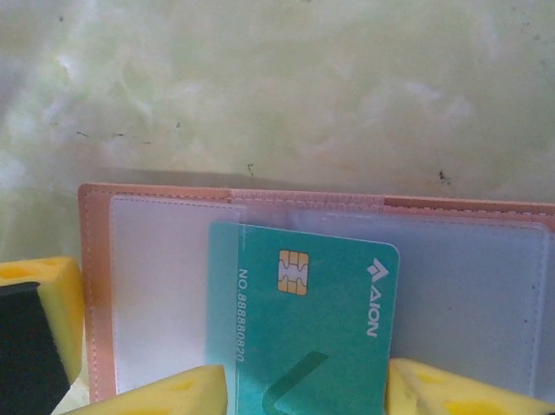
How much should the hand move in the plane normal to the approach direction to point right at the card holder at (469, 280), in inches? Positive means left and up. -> [-1.5, 1.0]
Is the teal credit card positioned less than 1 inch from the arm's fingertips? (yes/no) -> yes
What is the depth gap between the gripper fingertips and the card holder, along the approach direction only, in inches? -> 0.3
